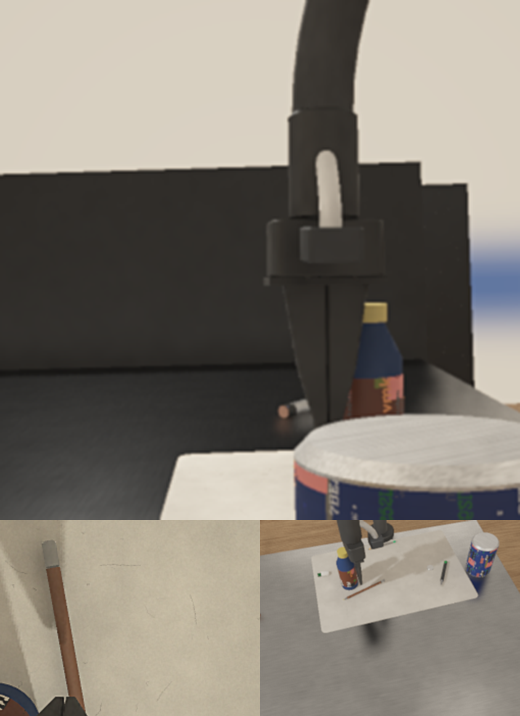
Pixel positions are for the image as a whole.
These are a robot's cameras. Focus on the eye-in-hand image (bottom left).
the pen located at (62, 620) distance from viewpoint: 6 inches
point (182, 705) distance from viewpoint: 7 inches
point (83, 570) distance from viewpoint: 6 inches
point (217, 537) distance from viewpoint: 7 inches
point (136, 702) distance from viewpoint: 7 inches
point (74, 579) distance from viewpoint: 6 inches
